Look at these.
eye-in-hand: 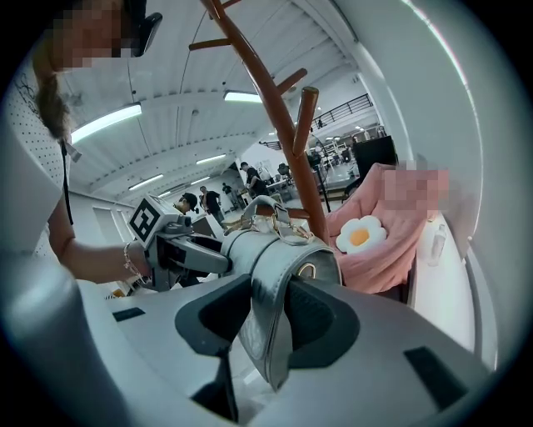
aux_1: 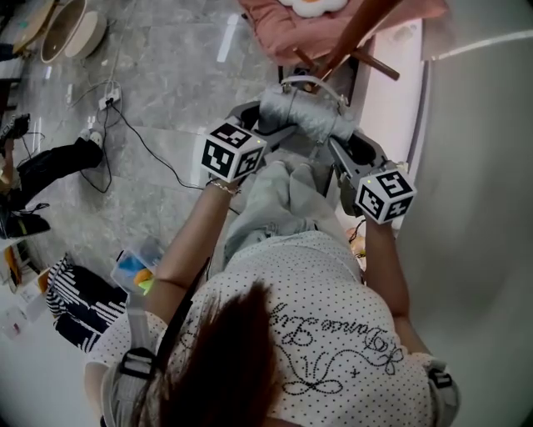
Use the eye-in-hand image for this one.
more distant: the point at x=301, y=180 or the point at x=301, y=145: the point at x=301, y=180
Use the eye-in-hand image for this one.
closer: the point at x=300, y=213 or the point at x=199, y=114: the point at x=300, y=213
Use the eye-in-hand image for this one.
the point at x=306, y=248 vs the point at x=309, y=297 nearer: the point at x=309, y=297
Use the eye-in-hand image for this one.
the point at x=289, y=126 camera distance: 5.6 in
